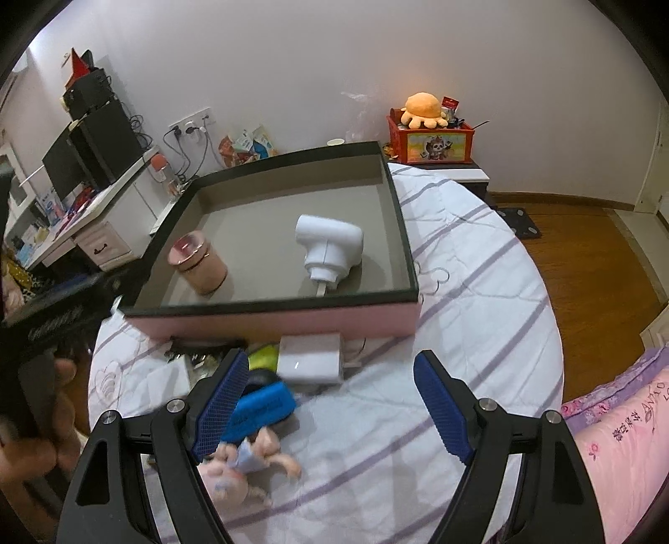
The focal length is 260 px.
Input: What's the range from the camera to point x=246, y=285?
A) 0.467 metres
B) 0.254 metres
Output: B) 0.254 metres
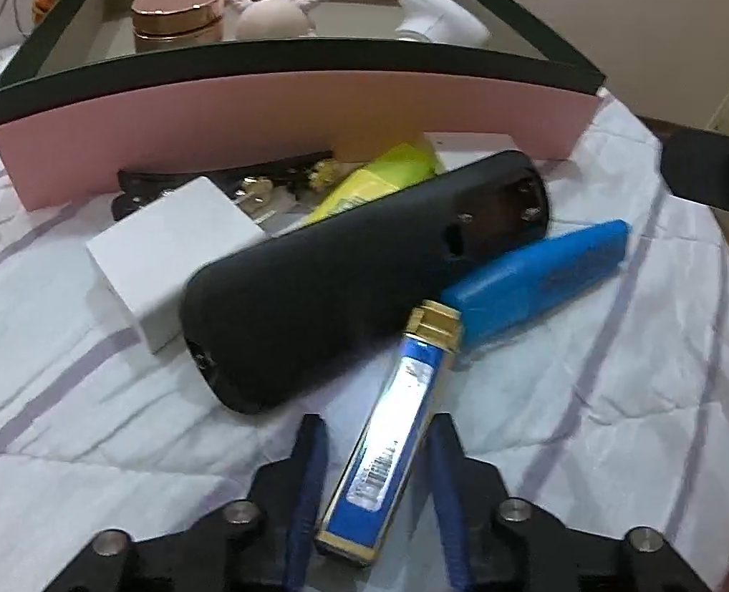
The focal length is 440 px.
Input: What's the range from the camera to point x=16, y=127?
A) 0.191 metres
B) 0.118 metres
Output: B) 0.118 metres
